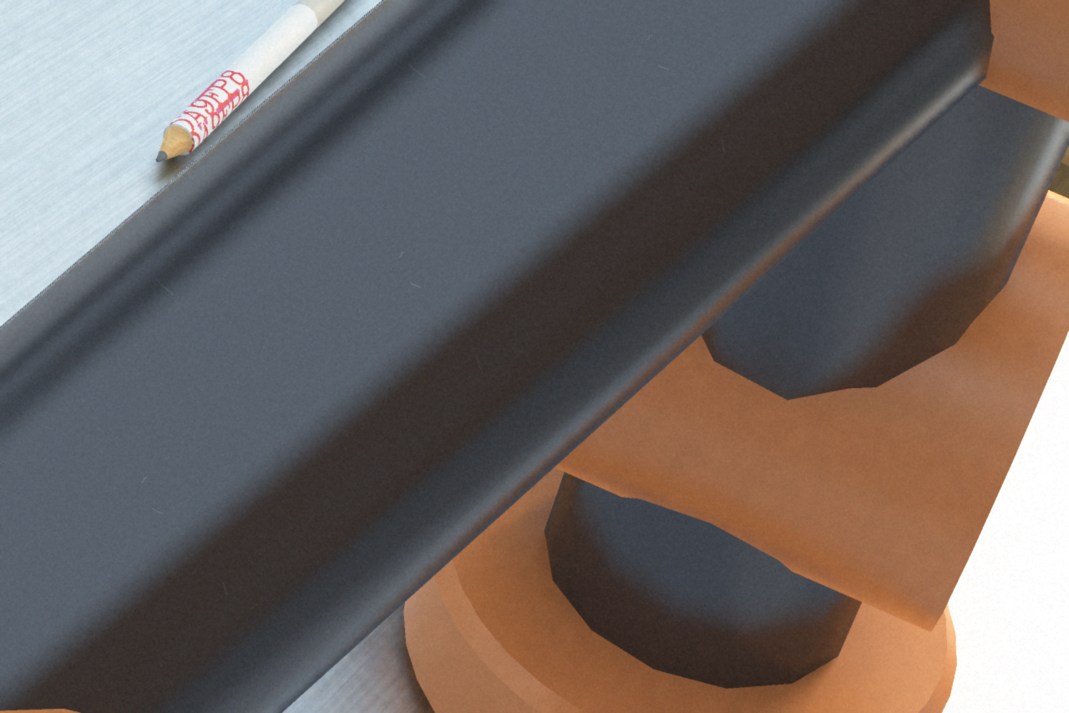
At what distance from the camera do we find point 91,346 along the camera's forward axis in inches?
18.81

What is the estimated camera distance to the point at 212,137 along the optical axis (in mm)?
901

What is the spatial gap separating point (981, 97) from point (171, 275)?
16.4 centimetres

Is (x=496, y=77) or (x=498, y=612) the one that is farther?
(x=498, y=612)

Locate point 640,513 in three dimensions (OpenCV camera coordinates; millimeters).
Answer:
(25, 36, 697)

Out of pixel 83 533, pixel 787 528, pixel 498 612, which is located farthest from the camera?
pixel 498 612

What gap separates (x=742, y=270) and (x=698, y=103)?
35 millimetres

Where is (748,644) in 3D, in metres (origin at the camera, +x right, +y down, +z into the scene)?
(0.050, 0.067, 0.709)

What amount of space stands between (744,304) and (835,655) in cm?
13.6

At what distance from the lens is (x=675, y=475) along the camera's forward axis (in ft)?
2.21

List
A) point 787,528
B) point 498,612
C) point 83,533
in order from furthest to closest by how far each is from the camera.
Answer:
point 498,612 > point 787,528 > point 83,533

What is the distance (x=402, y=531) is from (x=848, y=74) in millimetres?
105

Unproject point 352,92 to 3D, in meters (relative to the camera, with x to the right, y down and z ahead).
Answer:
(-0.030, -0.043, 0.491)

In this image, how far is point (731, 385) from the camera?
0.65 metres

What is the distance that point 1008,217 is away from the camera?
604 mm

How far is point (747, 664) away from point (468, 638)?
2.60 inches

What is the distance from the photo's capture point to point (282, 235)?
48.0 cm

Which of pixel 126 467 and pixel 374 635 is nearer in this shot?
pixel 126 467

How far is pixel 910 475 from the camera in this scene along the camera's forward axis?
0.65 m

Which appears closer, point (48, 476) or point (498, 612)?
point (48, 476)

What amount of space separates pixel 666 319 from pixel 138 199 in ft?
1.29

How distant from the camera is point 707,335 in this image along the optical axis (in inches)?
25.59

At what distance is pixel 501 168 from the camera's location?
18.95 inches
